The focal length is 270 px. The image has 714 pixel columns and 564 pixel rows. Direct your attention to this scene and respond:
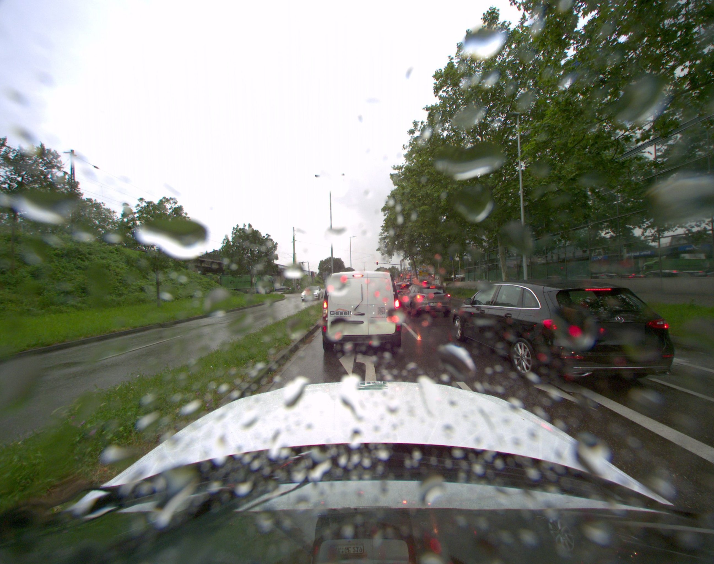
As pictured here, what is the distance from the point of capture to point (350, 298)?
5.63 m

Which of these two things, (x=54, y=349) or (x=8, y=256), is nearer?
(x=54, y=349)

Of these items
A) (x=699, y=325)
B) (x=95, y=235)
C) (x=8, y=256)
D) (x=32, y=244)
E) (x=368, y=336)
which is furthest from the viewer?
(x=95, y=235)

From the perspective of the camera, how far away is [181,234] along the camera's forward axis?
16771mm

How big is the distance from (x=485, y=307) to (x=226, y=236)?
33117 millimetres

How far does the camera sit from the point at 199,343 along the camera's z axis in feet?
25.0

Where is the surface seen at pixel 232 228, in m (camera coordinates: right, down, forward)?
(-15.65, -6.22, 32.23)

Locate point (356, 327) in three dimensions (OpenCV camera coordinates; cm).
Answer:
(-11, 96, 554)

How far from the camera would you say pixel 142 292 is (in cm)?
2181

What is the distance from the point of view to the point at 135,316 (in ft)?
48.2

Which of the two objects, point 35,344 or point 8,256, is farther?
point 8,256

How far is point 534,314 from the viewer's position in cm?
401

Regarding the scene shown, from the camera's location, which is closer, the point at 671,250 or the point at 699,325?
the point at 699,325

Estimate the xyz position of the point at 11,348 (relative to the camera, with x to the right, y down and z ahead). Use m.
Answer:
(-9.76, 1.86, 7.44)

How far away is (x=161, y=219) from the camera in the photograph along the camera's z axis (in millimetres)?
16478

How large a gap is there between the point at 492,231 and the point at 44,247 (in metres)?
32.9

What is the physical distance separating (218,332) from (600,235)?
4232 centimetres

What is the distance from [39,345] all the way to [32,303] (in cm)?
995

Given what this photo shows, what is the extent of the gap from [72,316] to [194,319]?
5.54 metres

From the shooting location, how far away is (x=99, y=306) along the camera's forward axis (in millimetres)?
16333

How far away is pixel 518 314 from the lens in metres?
4.37

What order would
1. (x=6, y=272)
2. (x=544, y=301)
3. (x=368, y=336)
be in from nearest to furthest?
1. (x=544, y=301)
2. (x=368, y=336)
3. (x=6, y=272)

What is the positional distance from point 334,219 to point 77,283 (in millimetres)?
21254
